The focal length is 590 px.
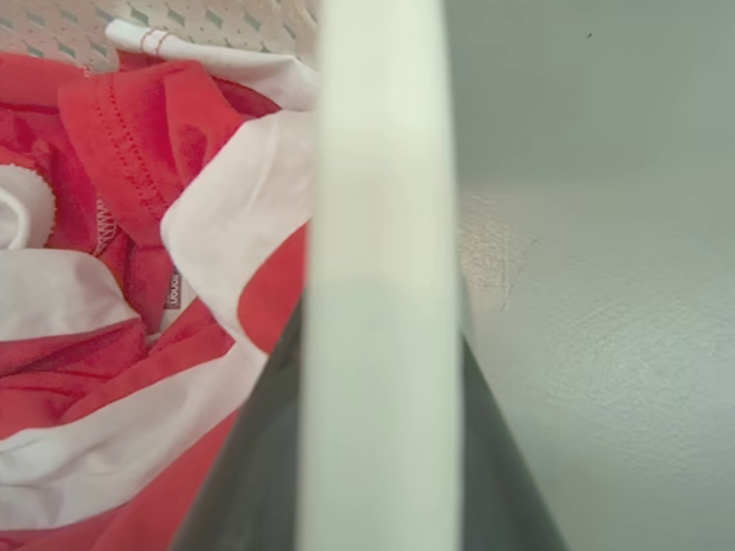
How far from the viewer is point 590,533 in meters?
0.16

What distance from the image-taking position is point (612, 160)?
179 millimetres

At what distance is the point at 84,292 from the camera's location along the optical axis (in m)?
0.17

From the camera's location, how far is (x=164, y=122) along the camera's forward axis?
17.6cm

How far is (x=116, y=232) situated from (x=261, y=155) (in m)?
0.07

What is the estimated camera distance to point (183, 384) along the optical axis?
0.513 feet

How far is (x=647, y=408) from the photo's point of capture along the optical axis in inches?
6.44

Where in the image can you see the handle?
[381,153]

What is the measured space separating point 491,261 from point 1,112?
17.2 cm

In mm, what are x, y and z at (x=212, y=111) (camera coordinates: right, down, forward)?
(-44, -46, 168)

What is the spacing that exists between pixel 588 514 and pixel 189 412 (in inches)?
4.47

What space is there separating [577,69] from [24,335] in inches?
7.19

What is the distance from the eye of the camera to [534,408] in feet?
0.56

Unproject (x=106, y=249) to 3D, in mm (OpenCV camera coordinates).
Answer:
(-84, -8, 195)

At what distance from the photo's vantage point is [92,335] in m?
0.17
